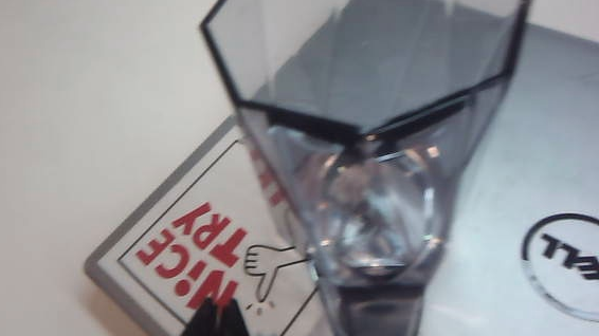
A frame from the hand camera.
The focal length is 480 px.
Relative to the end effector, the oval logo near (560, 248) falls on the right.
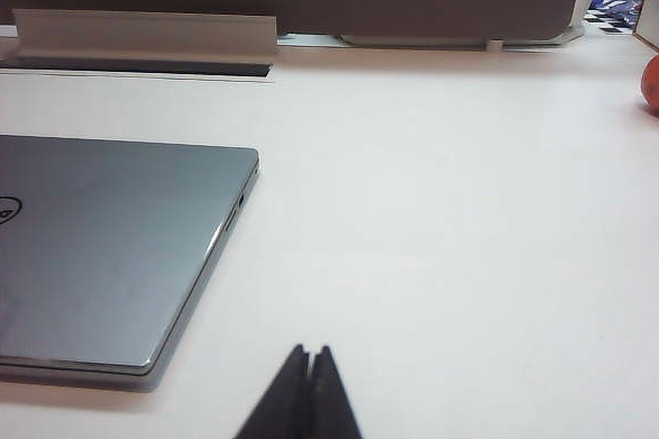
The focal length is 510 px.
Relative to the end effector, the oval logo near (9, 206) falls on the left.
